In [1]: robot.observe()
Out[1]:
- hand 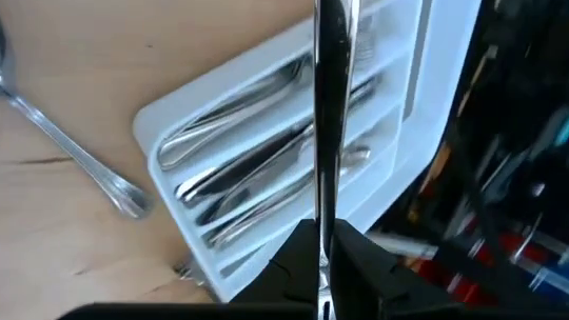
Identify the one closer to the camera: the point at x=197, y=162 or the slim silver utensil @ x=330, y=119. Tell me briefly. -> The slim silver utensil @ x=330, y=119 is closer to the camera.
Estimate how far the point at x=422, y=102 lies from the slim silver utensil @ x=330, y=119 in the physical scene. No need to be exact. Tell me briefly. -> Around 448 mm, point to point.
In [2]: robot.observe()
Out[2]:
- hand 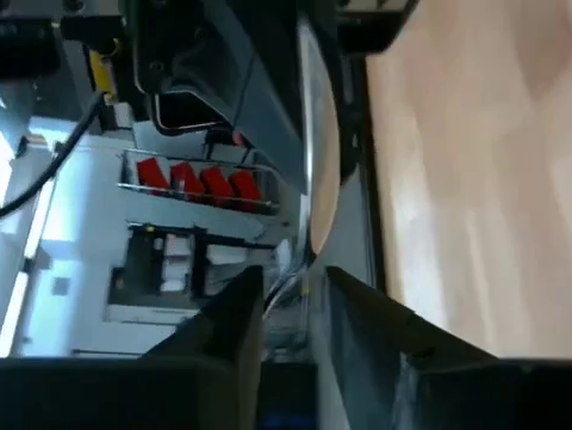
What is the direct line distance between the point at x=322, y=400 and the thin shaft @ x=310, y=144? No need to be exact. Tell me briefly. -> Best guess: 3229 mm.
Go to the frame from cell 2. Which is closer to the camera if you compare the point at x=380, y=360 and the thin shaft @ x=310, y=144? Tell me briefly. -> Looks like the point at x=380, y=360.
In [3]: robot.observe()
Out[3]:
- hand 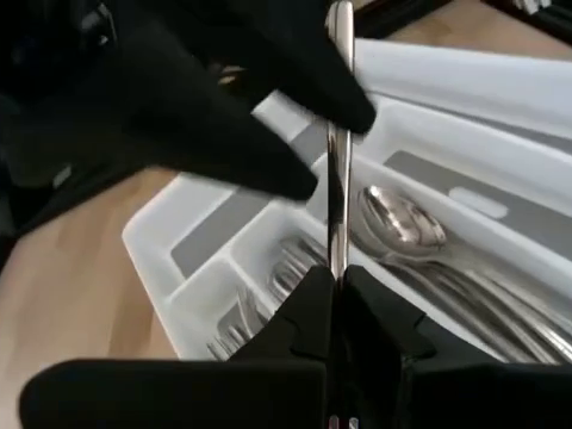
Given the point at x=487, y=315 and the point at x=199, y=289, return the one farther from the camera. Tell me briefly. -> The point at x=199, y=289, it's more distant.
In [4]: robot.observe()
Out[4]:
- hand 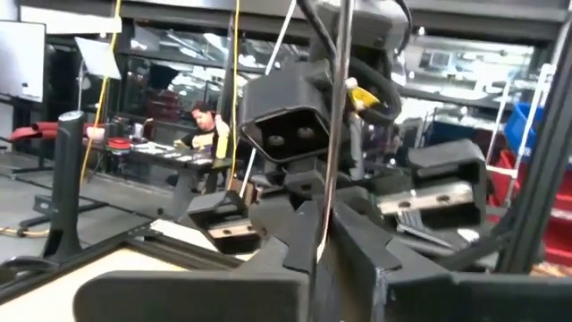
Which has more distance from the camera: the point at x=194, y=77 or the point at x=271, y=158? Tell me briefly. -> The point at x=194, y=77, by depth.
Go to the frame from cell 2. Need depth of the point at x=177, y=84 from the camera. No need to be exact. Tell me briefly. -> The camera is 140 mm from the point at x=177, y=84.
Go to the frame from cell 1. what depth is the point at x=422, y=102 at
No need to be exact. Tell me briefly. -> Depth: 491 mm.
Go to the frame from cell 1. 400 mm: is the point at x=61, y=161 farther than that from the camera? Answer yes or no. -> no
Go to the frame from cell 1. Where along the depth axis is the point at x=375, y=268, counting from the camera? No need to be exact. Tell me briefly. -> I'd say 69 mm.
